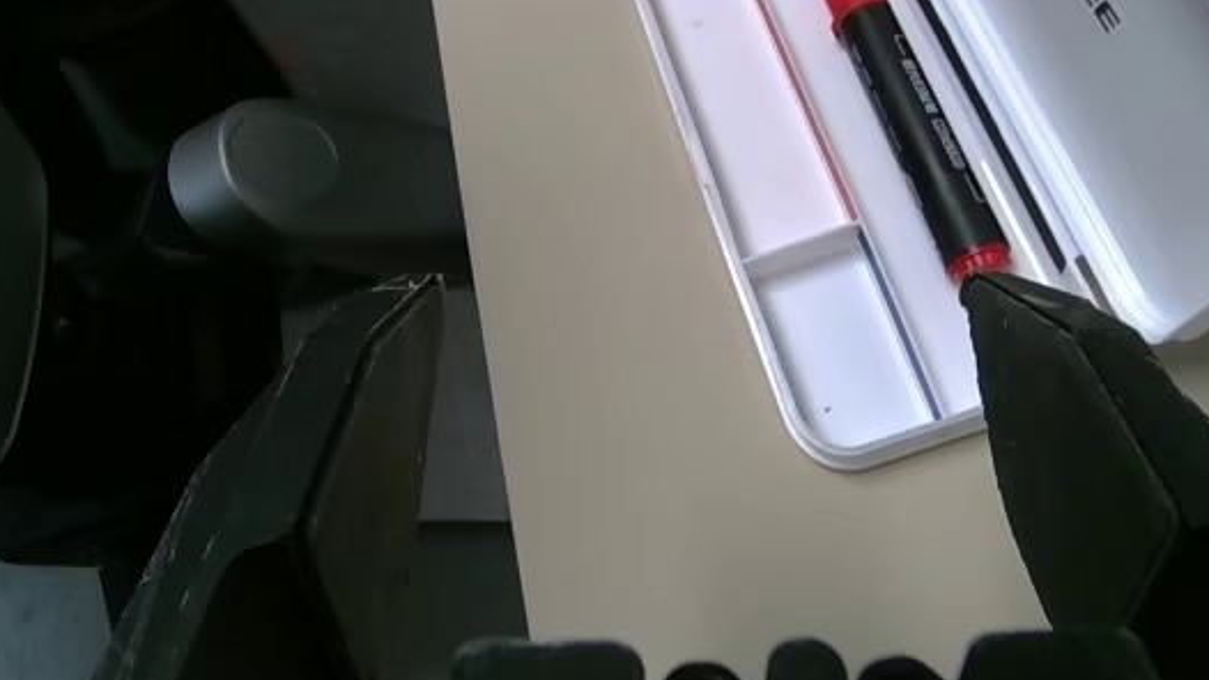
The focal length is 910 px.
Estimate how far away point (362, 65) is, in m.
1.326
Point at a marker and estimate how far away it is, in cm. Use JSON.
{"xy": [973, 244], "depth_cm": 24.9}
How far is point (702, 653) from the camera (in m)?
0.235
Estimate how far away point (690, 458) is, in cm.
25.6
